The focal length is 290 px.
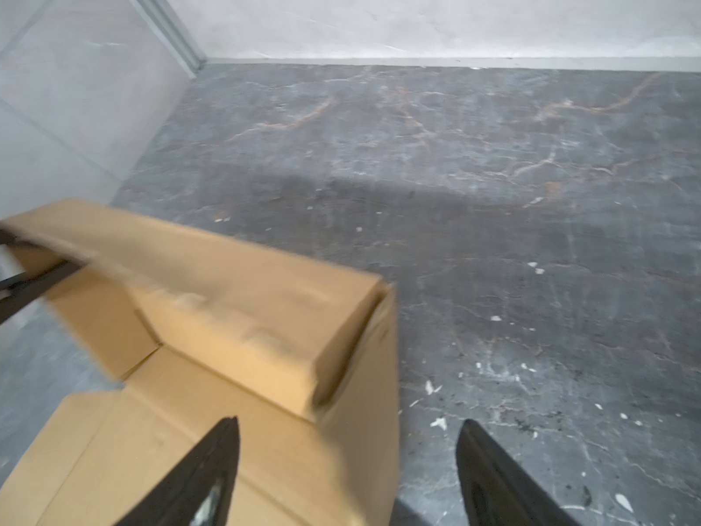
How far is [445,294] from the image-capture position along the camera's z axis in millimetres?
265

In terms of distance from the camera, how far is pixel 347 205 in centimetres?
33.6

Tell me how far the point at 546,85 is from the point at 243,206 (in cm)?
37.0

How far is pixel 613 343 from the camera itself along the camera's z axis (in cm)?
21.4

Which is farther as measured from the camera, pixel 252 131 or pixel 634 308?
pixel 252 131

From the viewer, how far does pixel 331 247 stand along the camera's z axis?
322mm

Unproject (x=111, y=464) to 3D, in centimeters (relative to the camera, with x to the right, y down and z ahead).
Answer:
(-20.1, 15.9, 24.4)

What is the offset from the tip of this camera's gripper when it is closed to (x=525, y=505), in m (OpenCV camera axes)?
(0.038, -0.005, -0.034)

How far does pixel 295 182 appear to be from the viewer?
1.240 ft

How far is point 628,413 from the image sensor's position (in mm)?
197

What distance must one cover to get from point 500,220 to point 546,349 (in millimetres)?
110

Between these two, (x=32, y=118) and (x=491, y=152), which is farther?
(x=32, y=118)

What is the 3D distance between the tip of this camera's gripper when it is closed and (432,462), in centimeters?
16.8

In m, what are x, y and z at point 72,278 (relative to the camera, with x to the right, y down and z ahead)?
(-0.230, 0.012, 0.242)

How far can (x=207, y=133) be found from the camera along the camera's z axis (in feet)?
1.59

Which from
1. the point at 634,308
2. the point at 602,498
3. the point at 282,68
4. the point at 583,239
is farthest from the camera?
the point at 282,68

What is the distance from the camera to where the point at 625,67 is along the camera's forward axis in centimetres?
29.0

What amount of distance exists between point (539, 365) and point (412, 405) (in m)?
0.10

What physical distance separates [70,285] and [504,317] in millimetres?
359

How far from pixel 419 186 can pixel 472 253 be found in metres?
0.09

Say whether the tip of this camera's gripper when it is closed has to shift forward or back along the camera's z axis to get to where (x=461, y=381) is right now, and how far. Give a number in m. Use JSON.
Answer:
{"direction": "forward", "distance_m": 0.141}

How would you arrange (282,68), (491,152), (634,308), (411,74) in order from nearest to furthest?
1. (634,308)
2. (491,152)
3. (411,74)
4. (282,68)

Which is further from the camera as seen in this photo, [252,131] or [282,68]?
[282,68]

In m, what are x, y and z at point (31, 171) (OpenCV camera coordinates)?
(-0.523, -0.142, 0.478)

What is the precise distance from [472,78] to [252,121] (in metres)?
0.32

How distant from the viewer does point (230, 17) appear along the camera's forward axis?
1.636ft

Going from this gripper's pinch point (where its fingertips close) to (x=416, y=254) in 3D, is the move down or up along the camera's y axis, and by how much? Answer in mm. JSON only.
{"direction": "up", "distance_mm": 58}
